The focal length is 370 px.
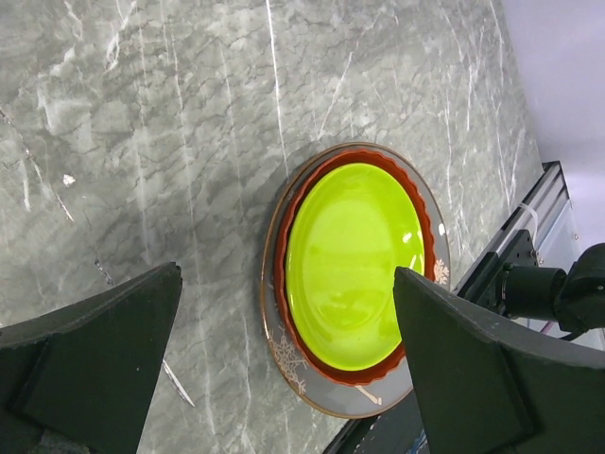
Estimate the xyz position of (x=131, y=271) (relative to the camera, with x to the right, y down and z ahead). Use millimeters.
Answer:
(-95, 24, 206)

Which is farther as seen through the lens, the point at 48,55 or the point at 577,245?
the point at 577,245

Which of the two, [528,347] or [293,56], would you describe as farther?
[293,56]

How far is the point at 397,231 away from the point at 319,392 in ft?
0.465

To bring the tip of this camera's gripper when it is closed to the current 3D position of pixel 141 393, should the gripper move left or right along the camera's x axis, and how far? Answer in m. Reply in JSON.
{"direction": "left", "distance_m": 0.044}

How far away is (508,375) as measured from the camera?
67 mm

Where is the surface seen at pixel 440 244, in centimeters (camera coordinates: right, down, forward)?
(13.1, 1.4, 34.5)

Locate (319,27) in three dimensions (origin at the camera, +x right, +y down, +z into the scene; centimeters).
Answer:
(1.5, -16.4, 29.9)

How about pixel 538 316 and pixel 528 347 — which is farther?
pixel 538 316

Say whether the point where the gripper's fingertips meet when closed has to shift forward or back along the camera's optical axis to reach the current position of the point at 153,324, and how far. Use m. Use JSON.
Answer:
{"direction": "back", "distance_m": 0.027}

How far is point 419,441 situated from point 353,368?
0.521 feet

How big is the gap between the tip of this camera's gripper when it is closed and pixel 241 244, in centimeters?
10.5

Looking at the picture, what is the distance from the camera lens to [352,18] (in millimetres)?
323

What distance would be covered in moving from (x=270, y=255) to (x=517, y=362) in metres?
0.181

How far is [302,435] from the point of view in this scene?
27.4cm

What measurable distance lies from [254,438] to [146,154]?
0.197 metres

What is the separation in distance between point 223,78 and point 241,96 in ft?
0.055

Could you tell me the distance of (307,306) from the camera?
0.812 ft

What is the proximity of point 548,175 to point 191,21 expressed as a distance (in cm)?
59.3

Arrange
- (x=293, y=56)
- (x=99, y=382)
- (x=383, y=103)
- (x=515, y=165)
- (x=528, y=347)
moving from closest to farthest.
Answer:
1. (x=528, y=347)
2. (x=99, y=382)
3. (x=293, y=56)
4. (x=383, y=103)
5. (x=515, y=165)

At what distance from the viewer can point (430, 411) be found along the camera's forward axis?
106 millimetres

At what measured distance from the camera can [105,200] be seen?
19.9cm

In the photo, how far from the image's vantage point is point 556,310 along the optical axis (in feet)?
1.281

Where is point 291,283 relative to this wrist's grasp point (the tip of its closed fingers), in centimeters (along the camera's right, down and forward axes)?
(0.0, 1.6, 8.1)

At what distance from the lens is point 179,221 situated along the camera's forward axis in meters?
0.223

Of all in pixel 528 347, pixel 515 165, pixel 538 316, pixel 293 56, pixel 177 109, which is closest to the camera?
pixel 528 347

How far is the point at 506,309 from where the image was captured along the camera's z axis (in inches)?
17.43
